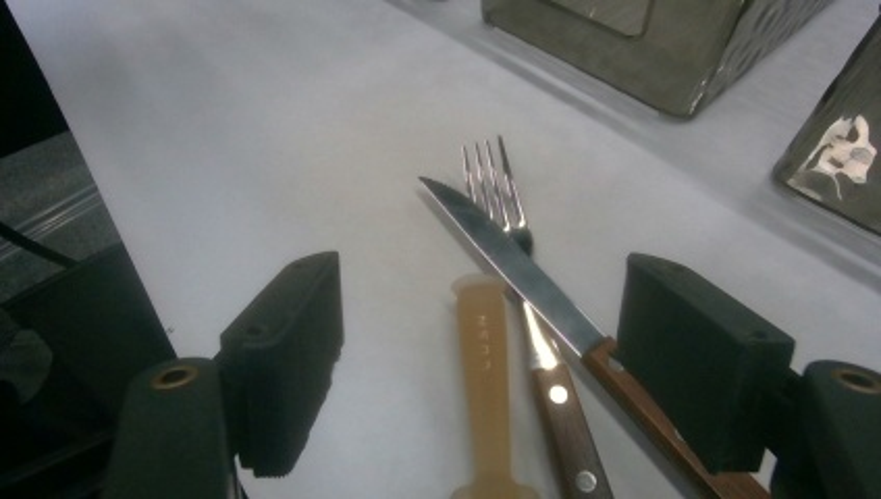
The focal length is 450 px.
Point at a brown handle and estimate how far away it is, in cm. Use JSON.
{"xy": [578, 470], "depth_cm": 13.7}
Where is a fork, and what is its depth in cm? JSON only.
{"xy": [491, 188], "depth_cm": 21.6}
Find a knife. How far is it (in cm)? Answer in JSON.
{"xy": [578, 337], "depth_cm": 16.2}
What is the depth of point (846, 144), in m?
0.167
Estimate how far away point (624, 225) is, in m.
0.196
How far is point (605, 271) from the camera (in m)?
0.185
